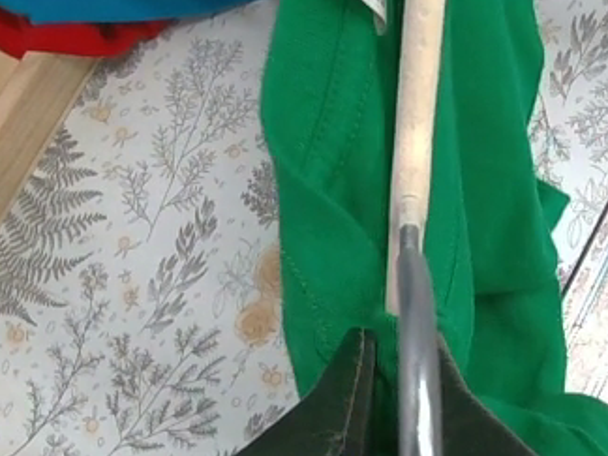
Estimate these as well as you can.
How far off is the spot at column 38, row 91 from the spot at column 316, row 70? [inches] 19.2 inches
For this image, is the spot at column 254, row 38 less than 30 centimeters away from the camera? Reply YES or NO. NO
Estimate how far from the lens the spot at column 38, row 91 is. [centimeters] 58.2 centimeters
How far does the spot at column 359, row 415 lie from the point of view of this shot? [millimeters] 100 millimeters
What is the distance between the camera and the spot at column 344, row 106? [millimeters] 145 millimeters
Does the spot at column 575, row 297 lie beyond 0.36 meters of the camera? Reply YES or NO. YES
